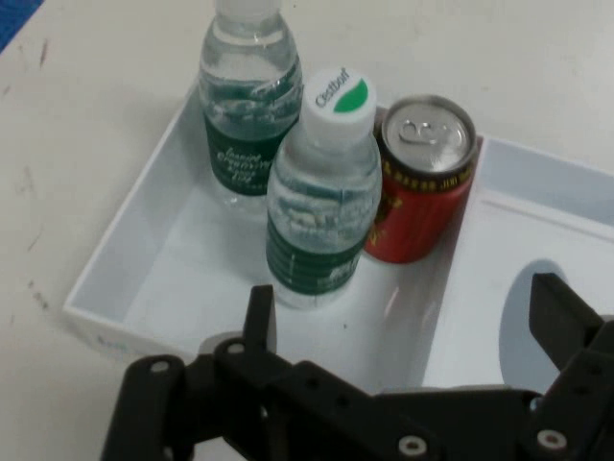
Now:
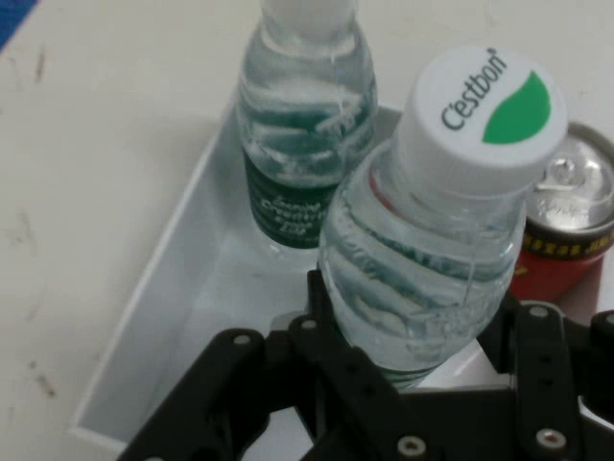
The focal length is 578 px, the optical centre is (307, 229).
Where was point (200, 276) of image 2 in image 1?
[170, 219]
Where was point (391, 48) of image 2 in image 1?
[334, 52]
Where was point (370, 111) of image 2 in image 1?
[295, 85]
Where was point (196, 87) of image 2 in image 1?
[172, 76]
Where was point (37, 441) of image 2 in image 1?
[35, 340]
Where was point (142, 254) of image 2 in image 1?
[123, 204]
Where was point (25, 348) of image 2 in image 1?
[27, 271]
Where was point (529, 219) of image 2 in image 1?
[402, 164]
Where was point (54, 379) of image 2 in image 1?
[50, 295]
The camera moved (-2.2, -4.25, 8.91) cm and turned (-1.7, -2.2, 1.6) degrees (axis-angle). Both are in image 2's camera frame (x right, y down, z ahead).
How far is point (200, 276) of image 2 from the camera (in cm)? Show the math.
Same point in image 1: (170, 219)
Lens distortion: small
Corrected for the turn = (170, 219) rotated by (1.7, 2.2, -1.6) degrees = (193, 205)
Shift in y = 205 - 276 = -71 px
Pixels from centre = 205 - 229 = -24 px
Depth = (focal length · move down - pixels from centre · move ahead) / shift = (578 · (-4.25) - (-24) · 8.91) / (-71) = (-2456.5 - (-213.84)) / (-71) = -2242.66 / (-71) = 31.6 cm
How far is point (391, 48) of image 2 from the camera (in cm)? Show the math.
Same point in image 1: (334, 52)
Lens distortion: small
Corrected for the turn = (334, 52) rotated by (1.7, 2.2, -1.6) degrees = (351, 32)
Shift in x = 351 - 391 = -40 px
Pixels from centre = 351 - 307 = 44 px
Depth = (focal length · move right - pixels from centre · move ahead) / shift = (578 · (-2.2) - 44 · 8.91) / (-40) = (-1271.6 - 392.04) / (-40) = -1663.64 / (-40) = 41.6 cm
